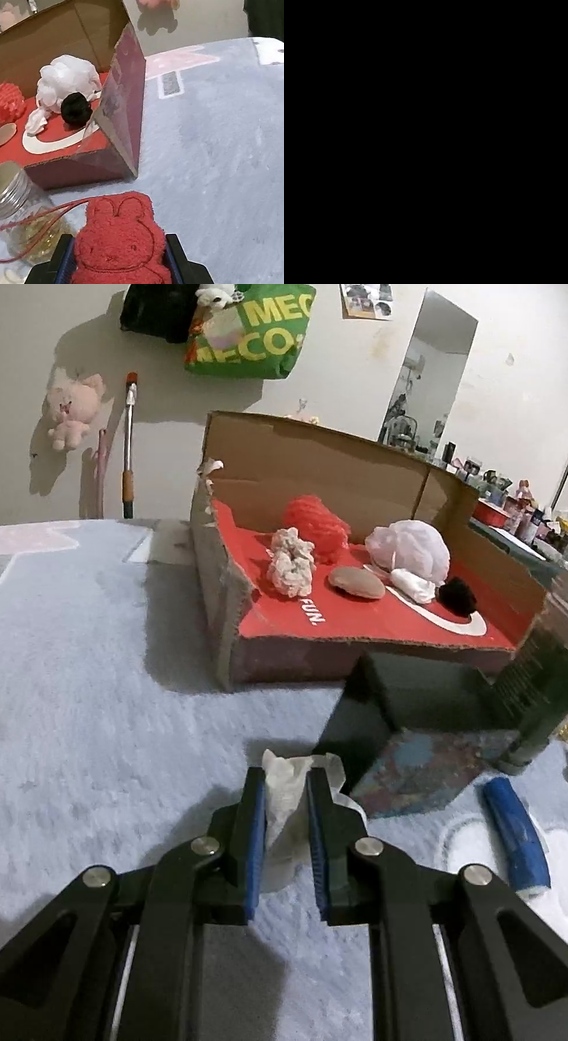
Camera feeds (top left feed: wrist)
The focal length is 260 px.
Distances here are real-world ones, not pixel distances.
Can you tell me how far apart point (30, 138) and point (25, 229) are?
0.21m

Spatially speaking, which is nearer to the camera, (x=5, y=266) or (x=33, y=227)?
(x=33, y=227)

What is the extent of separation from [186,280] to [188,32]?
1.30m

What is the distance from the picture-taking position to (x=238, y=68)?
0.32 metres

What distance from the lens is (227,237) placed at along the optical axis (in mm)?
152

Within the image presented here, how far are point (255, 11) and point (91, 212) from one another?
4.072ft

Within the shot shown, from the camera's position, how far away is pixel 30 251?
0.15 metres

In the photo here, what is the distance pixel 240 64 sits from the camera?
0.33 meters

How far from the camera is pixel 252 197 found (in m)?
0.17

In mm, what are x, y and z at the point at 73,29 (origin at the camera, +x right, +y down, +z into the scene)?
(-104, -182, 385)

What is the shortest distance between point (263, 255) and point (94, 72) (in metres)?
0.31

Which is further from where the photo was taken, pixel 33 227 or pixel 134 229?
pixel 33 227

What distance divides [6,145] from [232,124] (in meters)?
0.29

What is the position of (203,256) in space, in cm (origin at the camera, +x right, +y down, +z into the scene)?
(3.9, 6.8, 14.7)

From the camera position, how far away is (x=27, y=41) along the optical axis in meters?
0.40

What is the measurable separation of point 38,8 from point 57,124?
1112 millimetres

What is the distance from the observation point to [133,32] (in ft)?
1.18

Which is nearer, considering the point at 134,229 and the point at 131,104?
the point at 134,229

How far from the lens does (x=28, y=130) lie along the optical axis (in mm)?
325

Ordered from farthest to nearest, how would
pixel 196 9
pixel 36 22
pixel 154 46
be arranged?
pixel 154 46 → pixel 196 9 → pixel 36 22

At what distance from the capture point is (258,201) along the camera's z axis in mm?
166

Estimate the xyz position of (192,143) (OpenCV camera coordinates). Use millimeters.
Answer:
(45, 1, 232)

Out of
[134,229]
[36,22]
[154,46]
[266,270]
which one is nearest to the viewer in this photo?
[134,229]
